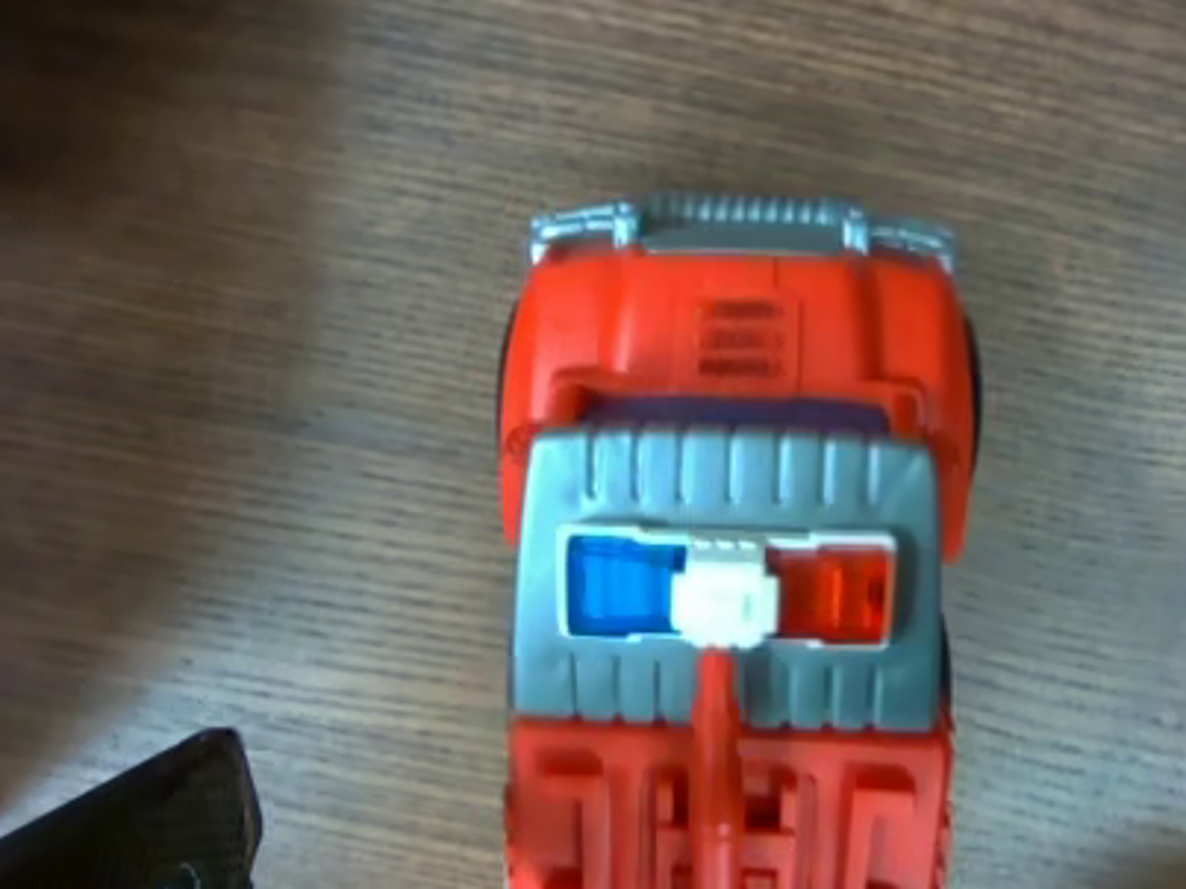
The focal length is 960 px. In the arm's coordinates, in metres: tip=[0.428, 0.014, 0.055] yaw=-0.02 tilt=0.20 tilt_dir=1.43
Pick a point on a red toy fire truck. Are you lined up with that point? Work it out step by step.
Red toy fire truck: at (731, 610)
Spot straight below the gripper: (734, 779)
Gap right in the image: about 0.000 m
Gap up in the image: about 0.019 m
Image right, in the arm's axes = (cos(yaw), sin(yaw)) = (cos(-0.02), sin(-0.02)) = (1.000, -0.020)
Image up, in the arm's axes = (-sin(yaw), cos(yaw)) = (0.020, 1.000)
Move = gap right * image right + gap up * image up = 0.000 * (1.000, -0.020) + 0.019 * (0.020, 1.000) = (0.000, 0.019) m
Target = tip + move = (0.428, 0.014) + (0.000, 0.019) = (0.428, 0.033) m
Length of the move = sqrt(0.000^2 + 0.019^2) = 0.019 m
Lined up (within 0.02 m)? 0.019 < 0.02, so yes
